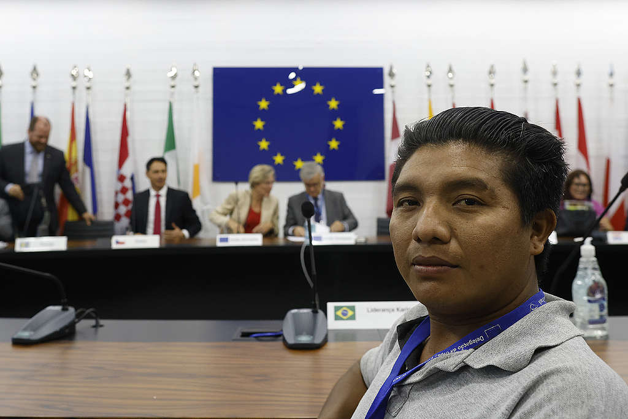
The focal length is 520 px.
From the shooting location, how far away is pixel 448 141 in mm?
742

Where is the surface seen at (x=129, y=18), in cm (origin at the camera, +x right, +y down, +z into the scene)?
(-213, -220, 601)

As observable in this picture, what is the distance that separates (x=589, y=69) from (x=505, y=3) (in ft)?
4.09

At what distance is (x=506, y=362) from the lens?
65 cm

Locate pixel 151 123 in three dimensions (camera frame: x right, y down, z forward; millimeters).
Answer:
(-1893, -1006, 6051)

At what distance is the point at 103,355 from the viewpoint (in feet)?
4.73

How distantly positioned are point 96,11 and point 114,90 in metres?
0.92

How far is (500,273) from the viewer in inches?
27.1

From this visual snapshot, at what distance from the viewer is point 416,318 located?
939mm

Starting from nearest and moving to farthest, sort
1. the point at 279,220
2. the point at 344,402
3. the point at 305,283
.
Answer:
the point at 344,402
the point at 305,283
the point at 279,220

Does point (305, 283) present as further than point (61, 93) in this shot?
No

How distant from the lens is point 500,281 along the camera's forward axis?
2.28ft

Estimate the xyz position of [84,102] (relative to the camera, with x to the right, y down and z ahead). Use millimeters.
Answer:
(-2646, -1233, 6012)

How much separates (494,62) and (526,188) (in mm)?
5905

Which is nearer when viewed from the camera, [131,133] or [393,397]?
[393,397]

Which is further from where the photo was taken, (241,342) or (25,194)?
(25,194)

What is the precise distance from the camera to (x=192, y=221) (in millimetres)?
4914

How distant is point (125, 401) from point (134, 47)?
18.5ft

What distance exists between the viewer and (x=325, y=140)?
5.89 m

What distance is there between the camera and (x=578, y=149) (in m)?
5.77

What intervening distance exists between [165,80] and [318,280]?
361 centimetres

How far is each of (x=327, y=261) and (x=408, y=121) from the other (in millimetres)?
3059

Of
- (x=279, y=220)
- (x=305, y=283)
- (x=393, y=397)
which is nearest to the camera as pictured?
(x=393, y=397)
